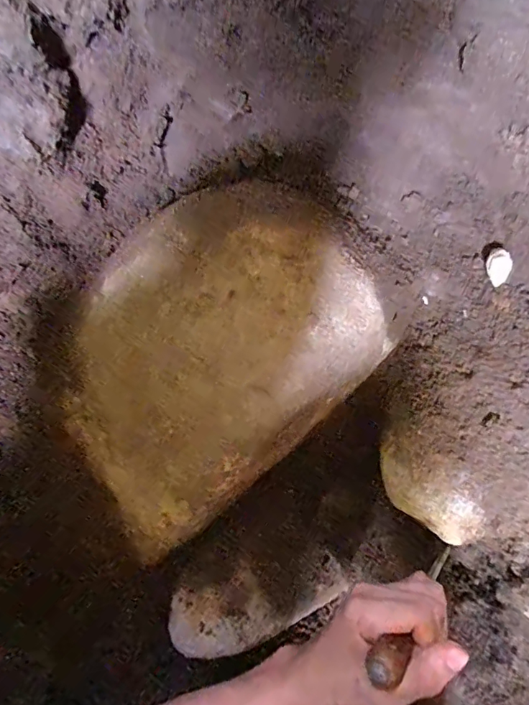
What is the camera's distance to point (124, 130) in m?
0.358

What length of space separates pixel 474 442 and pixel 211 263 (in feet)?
0.797

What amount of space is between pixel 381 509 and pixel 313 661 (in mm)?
173

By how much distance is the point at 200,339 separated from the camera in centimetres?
30.9

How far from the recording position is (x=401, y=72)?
12.83 inches

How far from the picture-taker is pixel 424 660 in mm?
277

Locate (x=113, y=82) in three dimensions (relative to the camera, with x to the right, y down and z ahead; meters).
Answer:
(-0.111, -0.200, 0.329)

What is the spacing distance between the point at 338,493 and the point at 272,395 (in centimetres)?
20.8

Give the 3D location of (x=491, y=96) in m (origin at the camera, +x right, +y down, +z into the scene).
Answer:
(0.161, -0.182, 0.316)

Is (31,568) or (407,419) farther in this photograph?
(31,568)

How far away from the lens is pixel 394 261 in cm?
36.8

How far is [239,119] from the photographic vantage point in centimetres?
37.0

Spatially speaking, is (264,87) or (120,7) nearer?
(120,7)

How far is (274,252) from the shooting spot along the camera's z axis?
0.296 m

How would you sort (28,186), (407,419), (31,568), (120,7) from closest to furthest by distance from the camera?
1. (120,7)
2. (28,186)
3. (407,419)
4. (31,568)

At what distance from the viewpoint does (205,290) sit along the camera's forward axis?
1.006 ft

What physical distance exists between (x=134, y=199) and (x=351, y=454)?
328 millimetres

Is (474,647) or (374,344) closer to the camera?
(374,344)

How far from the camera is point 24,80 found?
0.934 feet

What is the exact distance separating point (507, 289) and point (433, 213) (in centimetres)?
9.3

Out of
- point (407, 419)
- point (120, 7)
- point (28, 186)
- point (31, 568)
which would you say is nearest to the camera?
point (120, 7)

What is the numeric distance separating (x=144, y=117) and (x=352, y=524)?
42.1cm

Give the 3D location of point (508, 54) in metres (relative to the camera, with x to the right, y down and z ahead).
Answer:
(0.159, -0.194, 0.289)
